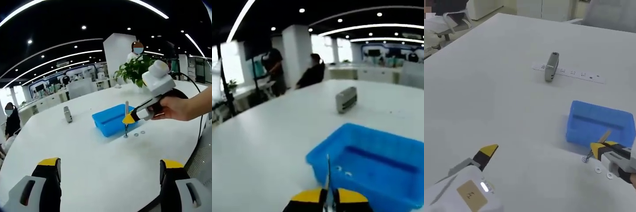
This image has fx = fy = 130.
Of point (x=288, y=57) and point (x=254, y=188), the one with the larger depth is point (x=288, y=57).
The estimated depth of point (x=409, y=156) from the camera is 166 mm.
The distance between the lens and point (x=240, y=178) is 198 mm.
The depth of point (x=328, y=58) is 5311 mm.
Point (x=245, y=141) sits 337 mm from the camera.
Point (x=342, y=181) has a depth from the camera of 138 mm.
